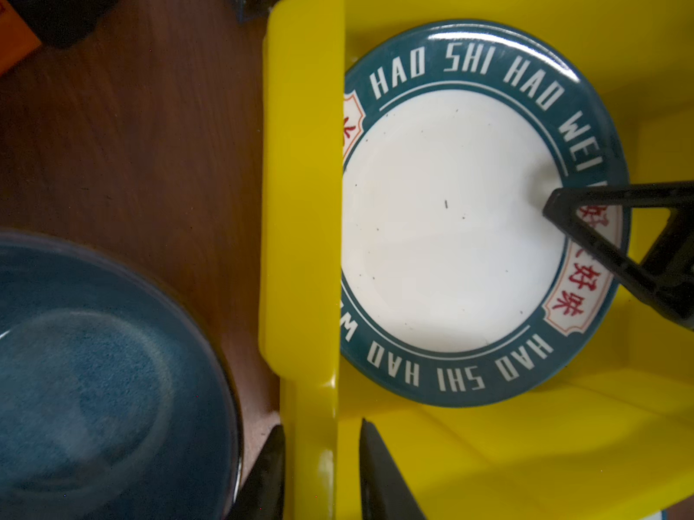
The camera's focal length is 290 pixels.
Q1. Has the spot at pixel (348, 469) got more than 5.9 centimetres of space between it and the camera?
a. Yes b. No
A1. a

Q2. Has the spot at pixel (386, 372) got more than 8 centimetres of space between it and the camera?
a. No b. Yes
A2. b

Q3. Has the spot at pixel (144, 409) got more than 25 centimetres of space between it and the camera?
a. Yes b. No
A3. b

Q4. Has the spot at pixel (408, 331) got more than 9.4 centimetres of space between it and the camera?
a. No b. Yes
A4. b

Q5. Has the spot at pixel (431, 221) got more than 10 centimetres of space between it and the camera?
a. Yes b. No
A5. a

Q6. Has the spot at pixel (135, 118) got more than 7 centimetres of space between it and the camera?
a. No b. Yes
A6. b

